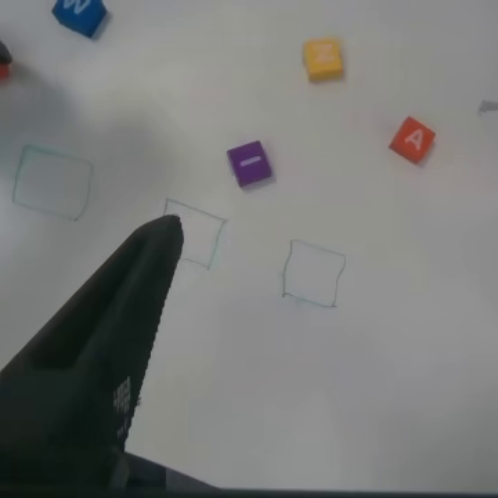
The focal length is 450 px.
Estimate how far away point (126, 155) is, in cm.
37.8
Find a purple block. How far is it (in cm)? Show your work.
Pixel: (248, 159)
Endpoints: (243, 146), (256, 181)
Span in the image = sqrt((256 - 243)**2 + (181 - 146)**2) = 37 px
Real span ~ 3.1 cm
Distance = focal length * real span / span in the image = 450 * 3.1 / 37 = 37.7 cm
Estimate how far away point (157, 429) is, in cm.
36.3
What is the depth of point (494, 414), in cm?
40.3
